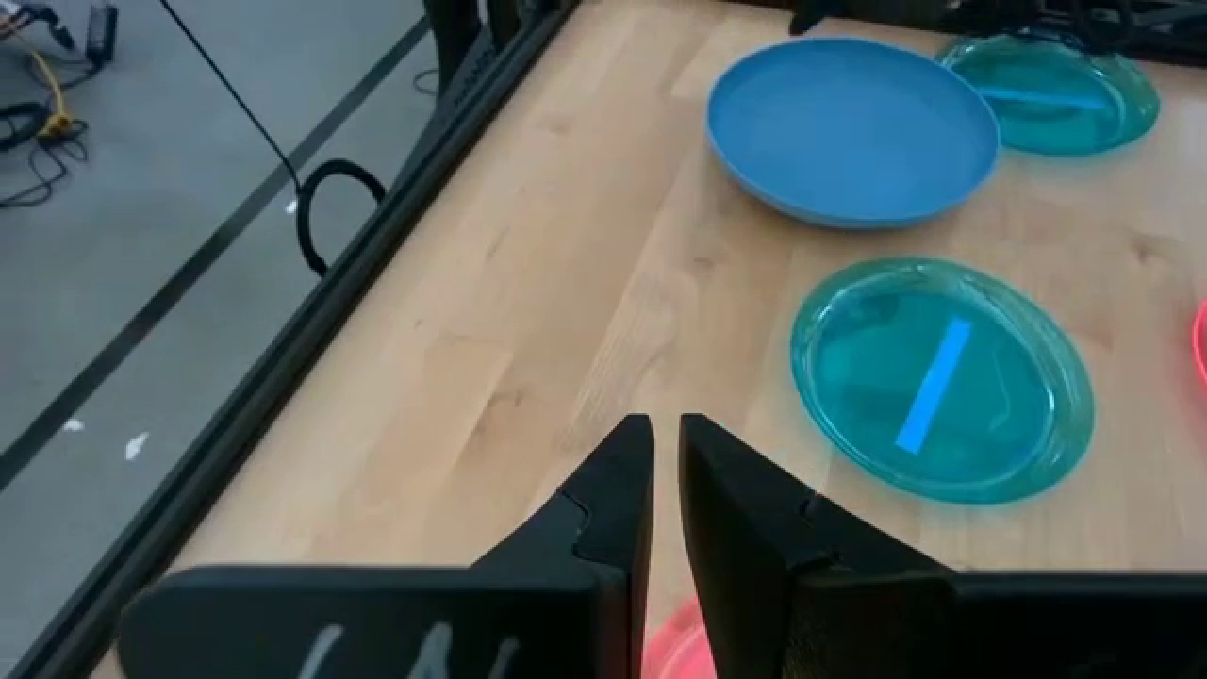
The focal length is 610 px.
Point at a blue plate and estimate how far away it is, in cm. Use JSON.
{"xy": [853, 131], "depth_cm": 45.5}
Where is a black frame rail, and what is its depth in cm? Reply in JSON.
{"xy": [72, 642], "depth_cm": 27.7}
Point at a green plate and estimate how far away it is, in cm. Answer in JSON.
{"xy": [1075, 102], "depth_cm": 46.4}
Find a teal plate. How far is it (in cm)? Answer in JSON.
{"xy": [936, 366], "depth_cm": 34.7}
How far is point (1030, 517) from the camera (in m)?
0.299
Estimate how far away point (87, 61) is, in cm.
217.5
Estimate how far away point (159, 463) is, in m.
1.269
